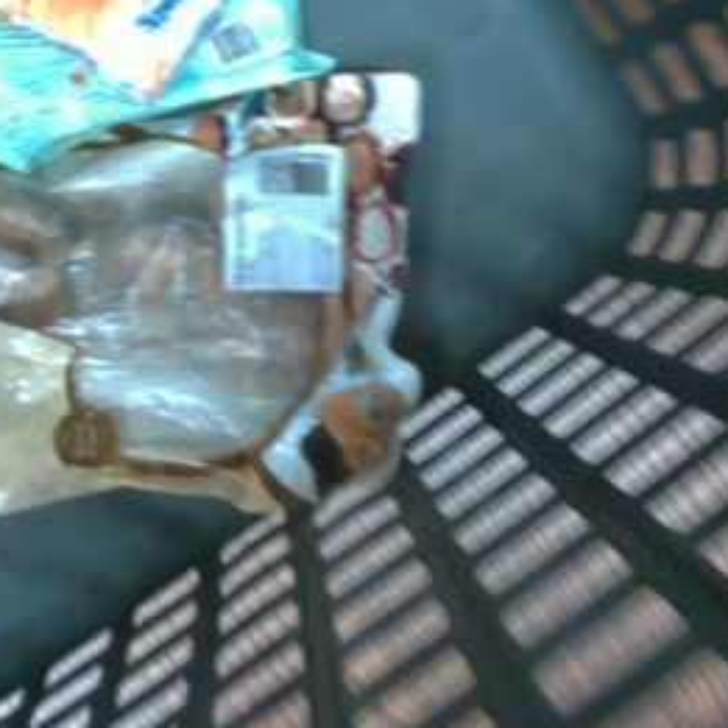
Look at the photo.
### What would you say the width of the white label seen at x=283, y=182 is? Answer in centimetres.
approx. 4 cm

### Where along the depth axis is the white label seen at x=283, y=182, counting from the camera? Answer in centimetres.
approx. 31 cm

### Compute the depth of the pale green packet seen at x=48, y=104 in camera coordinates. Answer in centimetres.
approx. 30 cm

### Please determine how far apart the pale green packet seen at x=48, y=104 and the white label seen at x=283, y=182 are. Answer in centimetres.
approx. 8 cm

